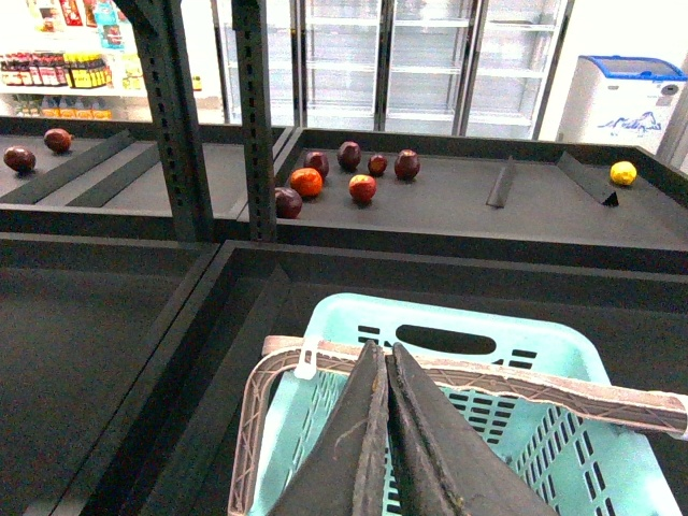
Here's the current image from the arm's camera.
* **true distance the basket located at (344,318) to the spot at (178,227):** 51.1 cm
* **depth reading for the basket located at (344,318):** 48.6 cm
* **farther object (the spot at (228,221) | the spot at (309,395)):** The spot at (228,221)
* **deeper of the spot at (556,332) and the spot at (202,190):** The spot at (202,190)
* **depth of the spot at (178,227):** 85.3 cm
